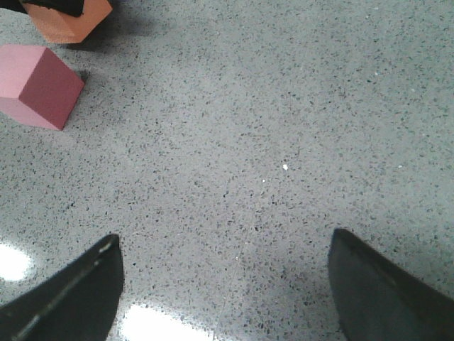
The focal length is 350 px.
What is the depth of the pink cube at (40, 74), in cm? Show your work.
Actual span ≈ 8.0 cm
Edge pixels: (39, 125), (42, 46)
Span in pixels = √((42 − 39)² + (125 − 46)²) = 79 px
Distance = focal length × actual span / span in pixels = 350 × 8.0 / 79 = 35.4 cm
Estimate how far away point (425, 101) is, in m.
0.276
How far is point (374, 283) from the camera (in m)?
0.086
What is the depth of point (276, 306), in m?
0.244
